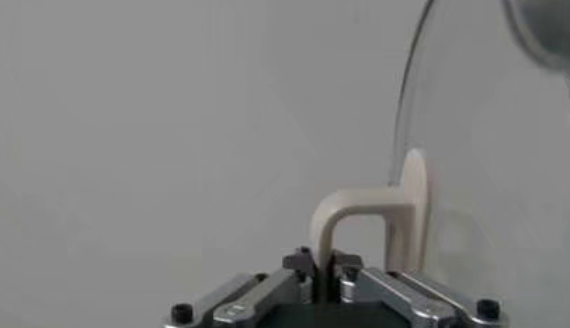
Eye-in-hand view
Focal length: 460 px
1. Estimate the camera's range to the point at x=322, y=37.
58.8cm
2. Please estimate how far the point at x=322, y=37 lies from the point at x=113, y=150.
33.1cm
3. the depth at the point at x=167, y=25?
60.9cm
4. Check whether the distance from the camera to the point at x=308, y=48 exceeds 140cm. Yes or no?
No
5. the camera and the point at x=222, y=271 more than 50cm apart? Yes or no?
Yes
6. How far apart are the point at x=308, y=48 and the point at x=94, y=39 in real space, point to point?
29.0cm
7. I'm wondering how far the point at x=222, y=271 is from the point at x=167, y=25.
35.2cm
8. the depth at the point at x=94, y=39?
62.4cm
